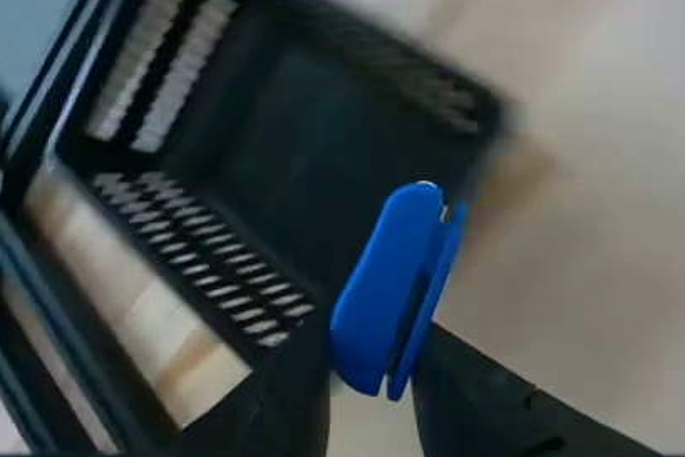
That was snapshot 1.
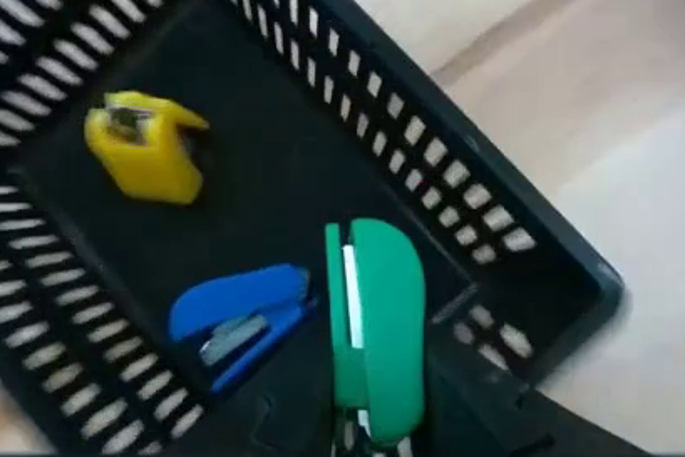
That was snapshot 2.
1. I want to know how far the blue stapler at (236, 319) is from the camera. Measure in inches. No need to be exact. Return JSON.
{"estimate_in": 6}
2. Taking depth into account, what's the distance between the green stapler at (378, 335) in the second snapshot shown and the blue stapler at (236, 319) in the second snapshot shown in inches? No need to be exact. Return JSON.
{"estimate_in": 3}
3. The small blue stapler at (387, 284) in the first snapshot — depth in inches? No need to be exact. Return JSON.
{"estimate_in": 4}
